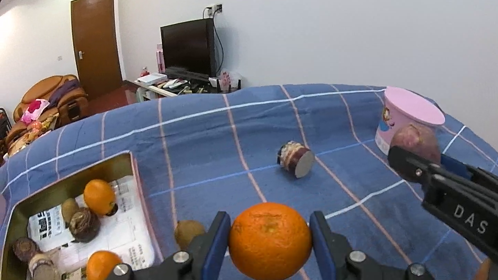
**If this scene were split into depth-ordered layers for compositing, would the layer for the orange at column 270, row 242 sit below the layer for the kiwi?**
no

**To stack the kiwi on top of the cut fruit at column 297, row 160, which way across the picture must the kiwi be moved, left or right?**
right

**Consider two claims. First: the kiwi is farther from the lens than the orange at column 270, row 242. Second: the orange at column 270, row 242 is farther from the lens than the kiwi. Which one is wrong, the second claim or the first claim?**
the second claim

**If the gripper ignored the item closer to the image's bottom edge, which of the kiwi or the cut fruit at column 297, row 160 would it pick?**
the cut fruit

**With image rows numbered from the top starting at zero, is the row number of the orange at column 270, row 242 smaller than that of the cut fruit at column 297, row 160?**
no

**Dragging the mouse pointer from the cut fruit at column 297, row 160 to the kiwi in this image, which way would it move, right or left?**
left

